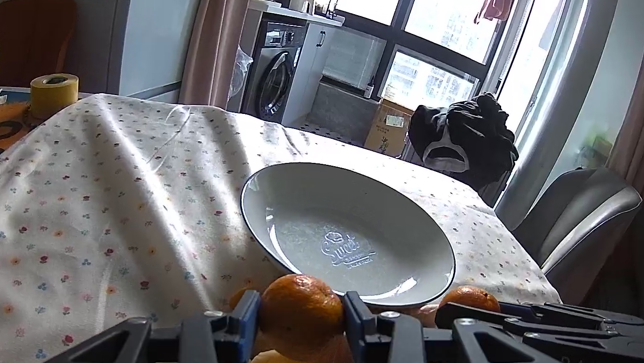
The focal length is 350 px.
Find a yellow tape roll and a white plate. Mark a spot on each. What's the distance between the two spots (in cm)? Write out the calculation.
Yellow tape roll: at (54, 95), depth ≈ 38.2 cm
White plate: at (302, 203), depth ≈ 35.7 cm
Difference across the image ≈ 38.5 cm
Depth difference = 38.2 - 35.7 = 2.5 cm
Distance = √(difference across the image² + depth difference²) = √(38.5² + 2.5²) = 38.6 cm
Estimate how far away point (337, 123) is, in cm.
281.7
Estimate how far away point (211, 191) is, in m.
0.35
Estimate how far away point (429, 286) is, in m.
0.28
